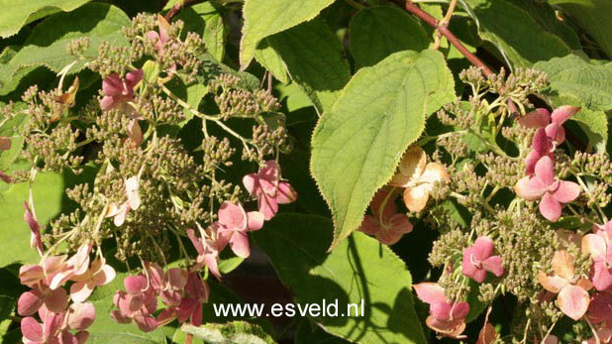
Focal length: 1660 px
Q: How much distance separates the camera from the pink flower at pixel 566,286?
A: The depth is 126.0 centimeters.
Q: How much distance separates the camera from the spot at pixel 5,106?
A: The depth is 133.6 centimeters.
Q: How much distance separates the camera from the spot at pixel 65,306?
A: The depth is 120.8 centimeters.
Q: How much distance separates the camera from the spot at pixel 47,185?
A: The depth is 132.5 centimeters.
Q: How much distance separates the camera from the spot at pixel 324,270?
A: The depth is 141.0 centimeters.
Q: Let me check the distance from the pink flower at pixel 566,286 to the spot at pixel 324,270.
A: It comes to 24.3 centimeters.
